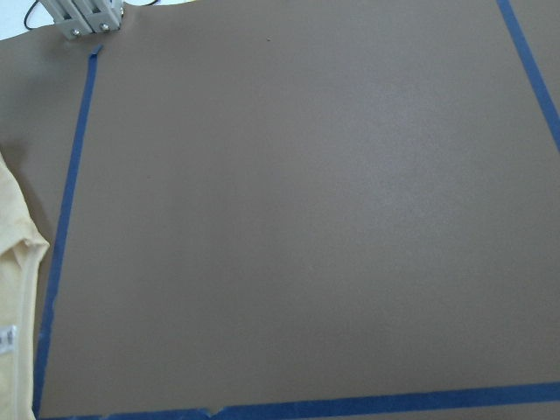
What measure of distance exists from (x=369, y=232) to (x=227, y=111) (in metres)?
0.17

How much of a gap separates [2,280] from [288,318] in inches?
9.37

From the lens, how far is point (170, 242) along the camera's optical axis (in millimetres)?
317

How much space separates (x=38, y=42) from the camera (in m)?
0.45

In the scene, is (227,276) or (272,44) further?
(272,44)

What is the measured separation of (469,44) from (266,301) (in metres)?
0.28

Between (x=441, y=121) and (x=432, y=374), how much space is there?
19.0 cm

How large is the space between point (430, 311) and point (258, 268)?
0.12m

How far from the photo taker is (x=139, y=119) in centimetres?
37.7

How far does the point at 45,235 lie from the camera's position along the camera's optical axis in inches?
13.40

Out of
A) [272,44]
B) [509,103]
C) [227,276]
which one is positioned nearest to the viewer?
[227,276]

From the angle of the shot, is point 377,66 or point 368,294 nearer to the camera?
point 368,294

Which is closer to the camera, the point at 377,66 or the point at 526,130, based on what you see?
the point at 526,130

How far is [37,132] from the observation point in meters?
0.39

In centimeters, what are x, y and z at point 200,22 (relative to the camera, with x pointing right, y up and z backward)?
(-8.3, 19.3, -41.9)

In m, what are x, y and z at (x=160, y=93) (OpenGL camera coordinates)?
(-0.115, 0.110, -0.386)

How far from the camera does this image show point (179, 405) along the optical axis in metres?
0.26

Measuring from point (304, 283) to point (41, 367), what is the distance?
19.9 cm

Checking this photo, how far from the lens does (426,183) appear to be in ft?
0.99

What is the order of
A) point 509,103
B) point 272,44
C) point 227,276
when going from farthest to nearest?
point 272,44, point 509,103, point 227,276

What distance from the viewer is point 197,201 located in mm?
328

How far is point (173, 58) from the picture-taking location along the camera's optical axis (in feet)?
1.32

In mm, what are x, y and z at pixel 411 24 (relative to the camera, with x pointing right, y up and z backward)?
(119, 167, -368)
